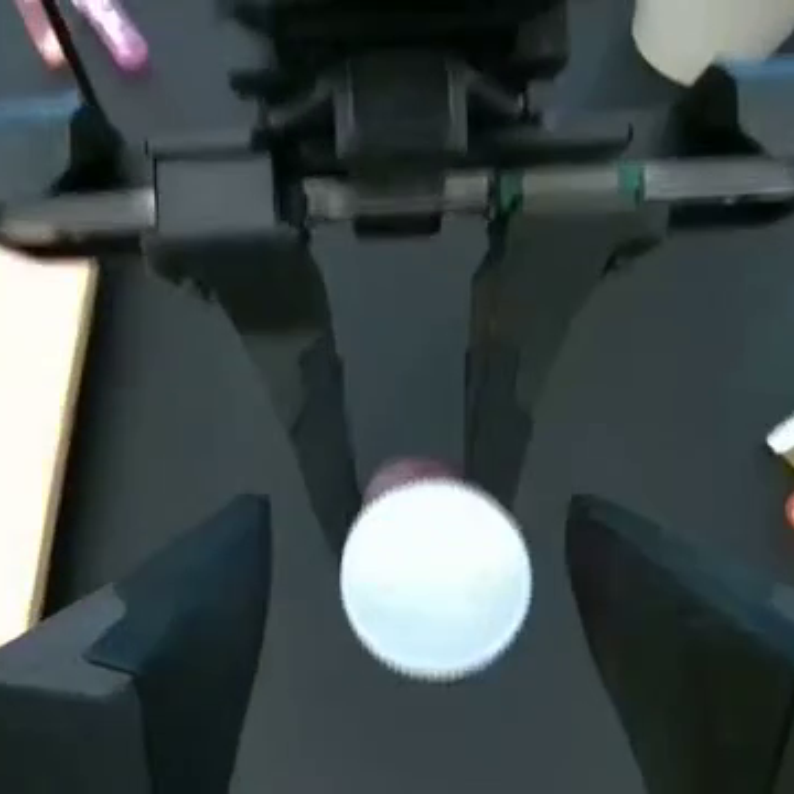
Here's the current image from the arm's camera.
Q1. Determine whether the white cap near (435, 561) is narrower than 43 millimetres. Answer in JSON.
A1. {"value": true}

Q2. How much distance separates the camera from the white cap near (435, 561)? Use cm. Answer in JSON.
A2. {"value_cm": 9.8}

